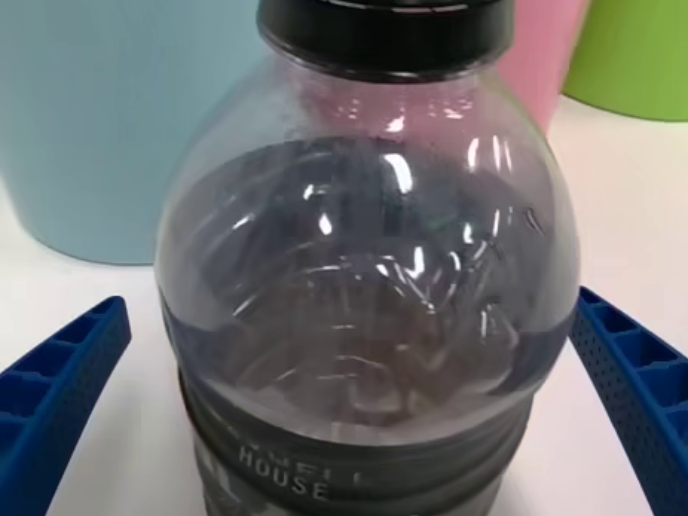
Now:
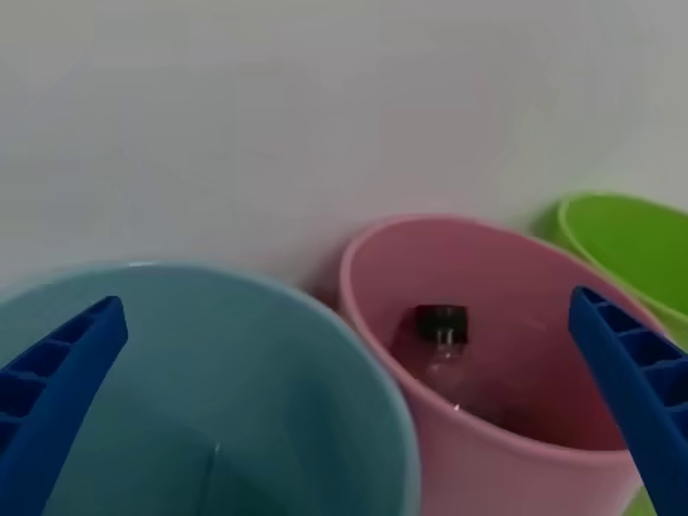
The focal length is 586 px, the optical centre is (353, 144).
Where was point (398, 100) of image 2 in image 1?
out of view
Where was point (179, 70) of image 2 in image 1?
out of view
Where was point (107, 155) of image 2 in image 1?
out of view
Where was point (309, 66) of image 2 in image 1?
out of view
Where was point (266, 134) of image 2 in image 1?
out of view
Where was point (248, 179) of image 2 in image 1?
out of view
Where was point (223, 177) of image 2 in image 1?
out of view
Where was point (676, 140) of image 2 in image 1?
out of view
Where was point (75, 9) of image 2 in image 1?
out of view
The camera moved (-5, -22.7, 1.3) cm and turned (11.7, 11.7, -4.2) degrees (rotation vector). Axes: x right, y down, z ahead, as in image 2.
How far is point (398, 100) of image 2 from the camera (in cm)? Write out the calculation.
Match in image 1: out of view, so can't triangulate
Estimated depth: about 28.8 cm
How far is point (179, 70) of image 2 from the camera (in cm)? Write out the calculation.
Match in image 1: out of view, so can't triangulate
Estimated depth: about 22.2 cm
